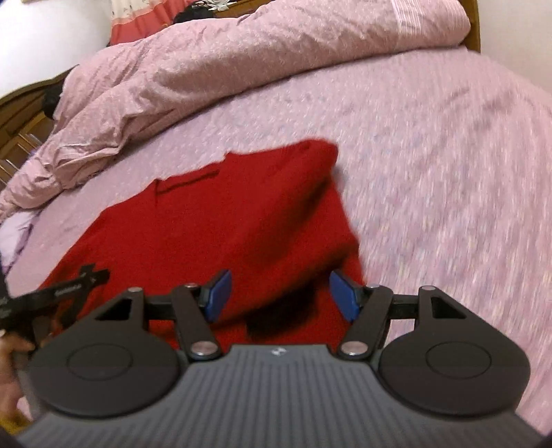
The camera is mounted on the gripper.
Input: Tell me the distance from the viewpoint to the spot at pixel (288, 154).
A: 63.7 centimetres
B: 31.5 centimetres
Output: B
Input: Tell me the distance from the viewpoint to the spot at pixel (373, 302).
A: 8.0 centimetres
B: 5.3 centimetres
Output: A
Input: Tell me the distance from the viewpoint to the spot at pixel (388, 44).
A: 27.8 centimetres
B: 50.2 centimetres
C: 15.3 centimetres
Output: B
